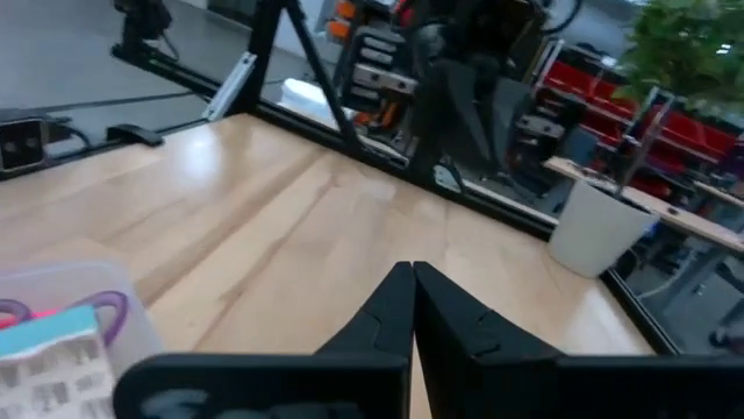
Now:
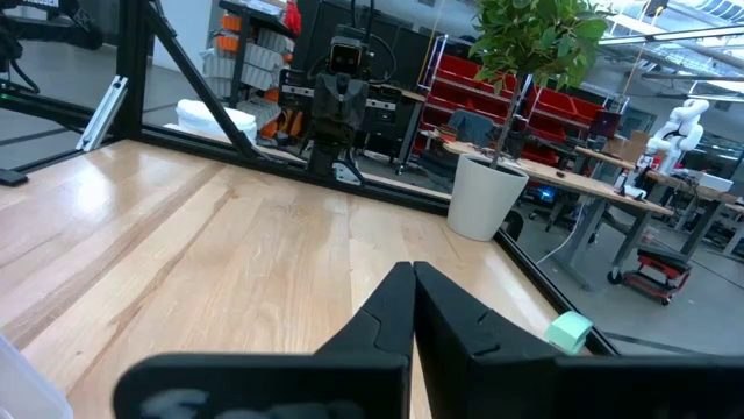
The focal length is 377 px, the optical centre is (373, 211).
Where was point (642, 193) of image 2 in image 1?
out of view
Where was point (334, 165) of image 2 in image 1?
[435, 167]
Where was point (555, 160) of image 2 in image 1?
[666, 192]
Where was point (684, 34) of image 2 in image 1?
out of view
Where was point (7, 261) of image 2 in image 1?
[142, 218]
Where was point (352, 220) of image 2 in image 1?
[449, 230]
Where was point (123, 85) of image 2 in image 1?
[251, 62]
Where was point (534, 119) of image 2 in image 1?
[649, 144]
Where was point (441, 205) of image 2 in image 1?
[543, 228]
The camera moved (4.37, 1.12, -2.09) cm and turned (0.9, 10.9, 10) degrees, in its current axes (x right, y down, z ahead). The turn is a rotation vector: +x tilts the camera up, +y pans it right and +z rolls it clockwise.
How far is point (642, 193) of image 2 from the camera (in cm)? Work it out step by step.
In image 1: out of view, so can't triangulate
Depth: about 275.4 cm
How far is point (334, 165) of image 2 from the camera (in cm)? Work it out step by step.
In image 1: (435, 167)
Lens distortion: small
Corrected for the turn = (435, 167) rotated by (-0.9, -10.9, -10) degrees = (355, 170)
Parallax in x = 355 - 334 = 21 px
Pixels from centre = 355 - 373 = -18 px
Depth = (focal length * move right - pixels from centre * move ahead) / parallax = (377 * 4.37 - (-18) * (-2.09)) / 21 = (1647.49 - 37.62) / 21 = 1609.87 / 21 = 76.7 cm
